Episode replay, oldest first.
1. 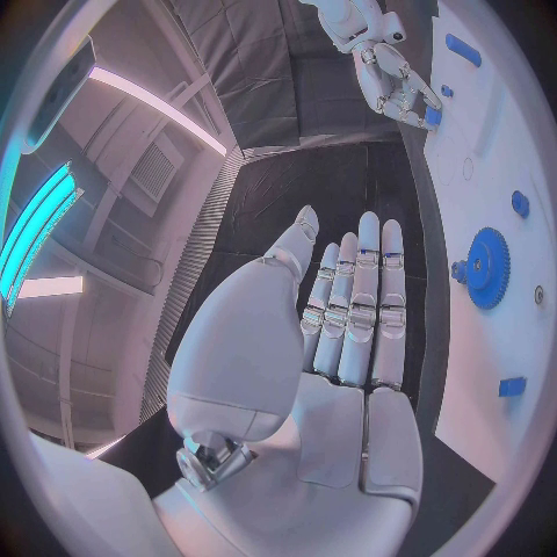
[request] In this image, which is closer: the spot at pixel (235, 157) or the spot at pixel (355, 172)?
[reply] spot at pixel (355, 172)
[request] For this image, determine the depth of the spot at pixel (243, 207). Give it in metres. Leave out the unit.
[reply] 1.14
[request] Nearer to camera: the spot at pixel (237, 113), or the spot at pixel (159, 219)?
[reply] spot at pixel (237, 113)
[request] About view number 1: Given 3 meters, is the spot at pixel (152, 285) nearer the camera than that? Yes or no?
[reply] Yes.
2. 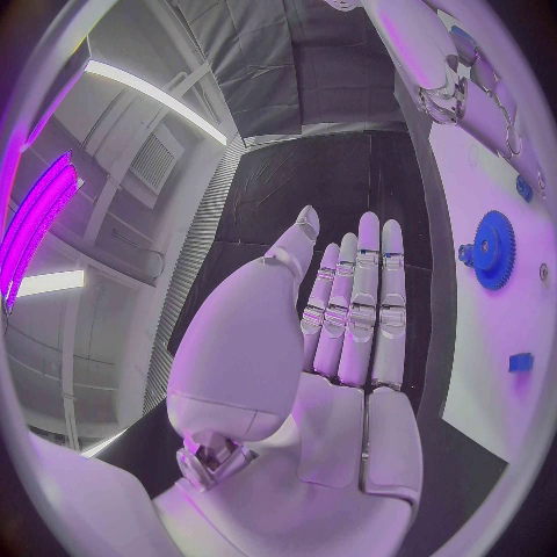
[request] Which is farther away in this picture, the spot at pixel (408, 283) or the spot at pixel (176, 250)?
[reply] spot at pixel (176, 250)
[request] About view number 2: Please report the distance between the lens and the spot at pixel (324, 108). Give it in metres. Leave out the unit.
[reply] 0.89
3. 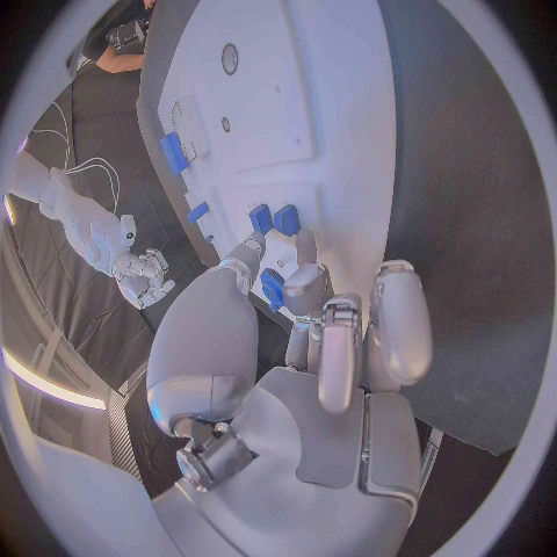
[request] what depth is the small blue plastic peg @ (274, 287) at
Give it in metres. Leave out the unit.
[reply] 0.23
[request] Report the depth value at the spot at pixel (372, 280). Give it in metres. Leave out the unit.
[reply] 0.12
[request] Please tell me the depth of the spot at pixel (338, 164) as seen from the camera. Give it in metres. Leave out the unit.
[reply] 0.09
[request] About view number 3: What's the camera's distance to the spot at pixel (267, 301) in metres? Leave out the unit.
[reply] 0.34
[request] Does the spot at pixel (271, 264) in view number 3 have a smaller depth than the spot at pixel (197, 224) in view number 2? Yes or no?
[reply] Yes.
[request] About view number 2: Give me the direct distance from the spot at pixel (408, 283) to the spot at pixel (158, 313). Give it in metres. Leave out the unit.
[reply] 1.96
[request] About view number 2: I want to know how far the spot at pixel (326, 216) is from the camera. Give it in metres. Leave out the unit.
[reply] 0.76
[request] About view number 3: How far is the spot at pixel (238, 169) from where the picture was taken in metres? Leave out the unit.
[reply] 0.15
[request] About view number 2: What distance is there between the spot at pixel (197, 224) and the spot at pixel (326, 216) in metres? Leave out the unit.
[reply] 1.23
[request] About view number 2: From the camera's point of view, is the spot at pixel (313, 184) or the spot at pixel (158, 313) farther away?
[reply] spot at pixel (158, 313)
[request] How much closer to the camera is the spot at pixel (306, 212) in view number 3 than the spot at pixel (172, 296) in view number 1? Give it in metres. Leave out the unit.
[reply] 1.18
